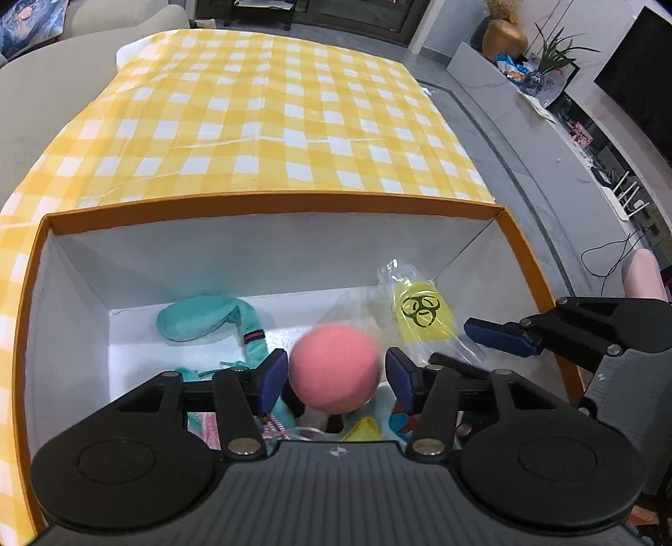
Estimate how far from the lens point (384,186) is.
34.8 cm
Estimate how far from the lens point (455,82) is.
181.4 cm
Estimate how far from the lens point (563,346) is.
13.5 cm
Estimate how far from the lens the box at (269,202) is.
15.0 cm
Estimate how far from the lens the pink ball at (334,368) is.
13.5 cm
